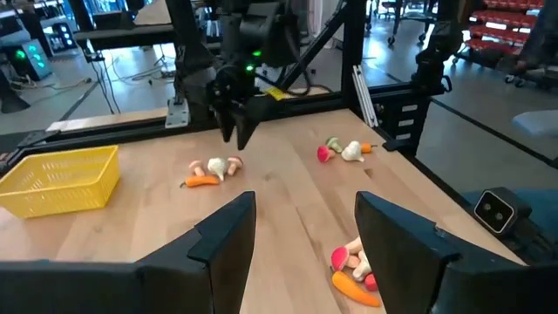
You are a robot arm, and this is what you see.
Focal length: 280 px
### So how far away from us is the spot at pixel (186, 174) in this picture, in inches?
Approximately 20.1 in.

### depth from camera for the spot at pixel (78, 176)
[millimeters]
It's 504 mm away.

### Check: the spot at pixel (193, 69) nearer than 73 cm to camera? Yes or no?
Yes.

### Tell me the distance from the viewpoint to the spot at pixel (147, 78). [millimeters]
It's roughly 3554 mm from the lens.

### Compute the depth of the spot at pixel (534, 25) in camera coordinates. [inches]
It's 111.1 in away.

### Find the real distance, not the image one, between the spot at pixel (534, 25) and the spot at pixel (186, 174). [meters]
Close to 3.824 m.

